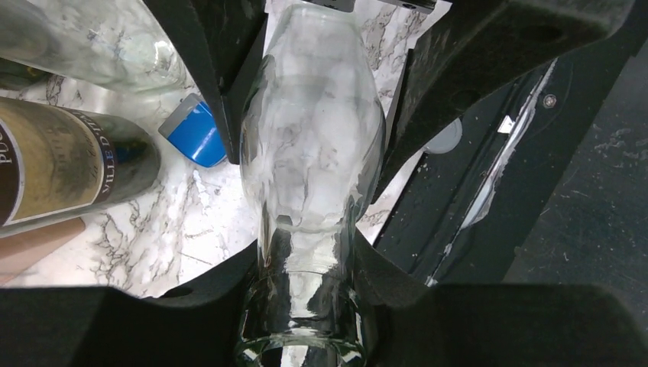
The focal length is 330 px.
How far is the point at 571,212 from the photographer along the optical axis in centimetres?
30.7

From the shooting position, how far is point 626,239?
313 millimetres

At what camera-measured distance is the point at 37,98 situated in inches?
10.94

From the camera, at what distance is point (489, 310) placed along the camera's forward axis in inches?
1.28

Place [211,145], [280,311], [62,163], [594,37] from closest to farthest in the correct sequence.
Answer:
[594,37] → [280,311] → [62,163] → [211,145]

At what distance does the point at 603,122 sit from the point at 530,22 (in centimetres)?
32.1

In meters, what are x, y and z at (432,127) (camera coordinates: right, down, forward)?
(0.034, -0.019, 0.106)

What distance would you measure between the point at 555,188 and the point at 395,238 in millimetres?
156

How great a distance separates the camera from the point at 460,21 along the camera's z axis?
77 millimetres

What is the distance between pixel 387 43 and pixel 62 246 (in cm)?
33.9

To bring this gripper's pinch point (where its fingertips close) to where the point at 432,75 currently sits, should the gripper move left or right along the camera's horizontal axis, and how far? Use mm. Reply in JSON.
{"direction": "right", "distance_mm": 36}

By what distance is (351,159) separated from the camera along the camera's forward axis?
4.20 inches

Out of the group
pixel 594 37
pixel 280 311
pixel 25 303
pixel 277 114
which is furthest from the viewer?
pixel 277 114

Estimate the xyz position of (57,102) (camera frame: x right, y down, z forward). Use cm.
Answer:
(-23.0, -7.2, 27.9)

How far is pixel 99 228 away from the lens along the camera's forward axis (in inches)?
11.50

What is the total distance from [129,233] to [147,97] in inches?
4.77

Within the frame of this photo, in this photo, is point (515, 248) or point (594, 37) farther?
point (515, 248)

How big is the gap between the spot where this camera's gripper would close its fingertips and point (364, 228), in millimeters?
160

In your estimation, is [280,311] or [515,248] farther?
[515,248]

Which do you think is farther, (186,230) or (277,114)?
(186,230)

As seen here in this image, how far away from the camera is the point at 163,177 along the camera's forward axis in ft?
0.95

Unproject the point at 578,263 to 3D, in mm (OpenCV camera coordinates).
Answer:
(240, 73, 313)

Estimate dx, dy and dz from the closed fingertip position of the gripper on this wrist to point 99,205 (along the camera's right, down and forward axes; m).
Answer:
(-0.144, -0.007, 0.069)

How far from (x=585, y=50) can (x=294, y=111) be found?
0.32m

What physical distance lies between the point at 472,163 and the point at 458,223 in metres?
0.06

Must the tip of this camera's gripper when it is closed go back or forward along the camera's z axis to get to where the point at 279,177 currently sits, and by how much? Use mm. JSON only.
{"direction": "back", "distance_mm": 49}

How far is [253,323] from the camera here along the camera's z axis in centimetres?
8.1
